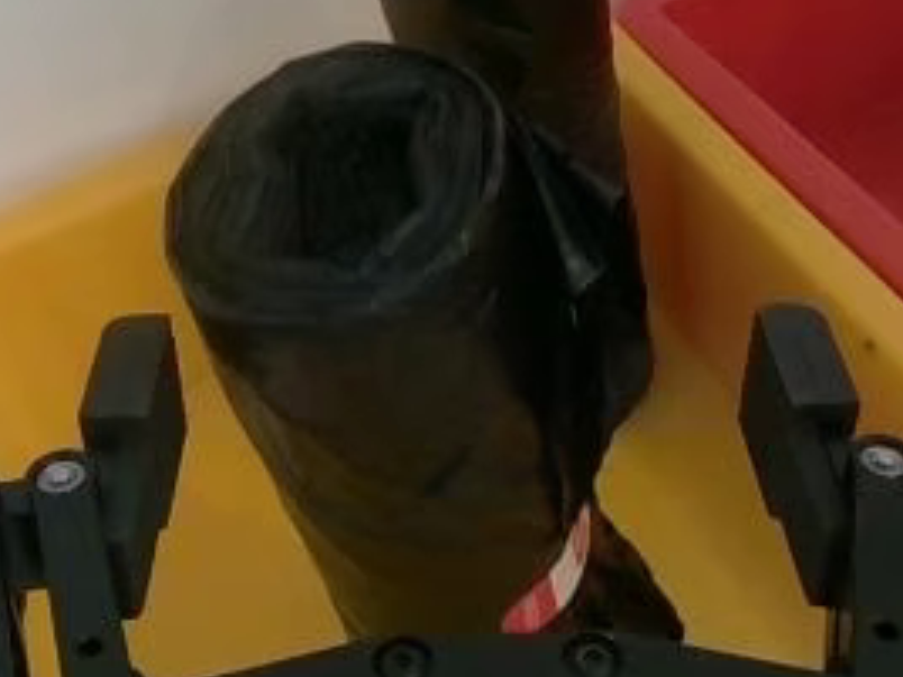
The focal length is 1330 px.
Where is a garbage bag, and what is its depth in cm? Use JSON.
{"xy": [368, 244], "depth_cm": 14.8}
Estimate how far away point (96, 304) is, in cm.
32.8
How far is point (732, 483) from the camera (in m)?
0.30
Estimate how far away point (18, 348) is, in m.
0.32
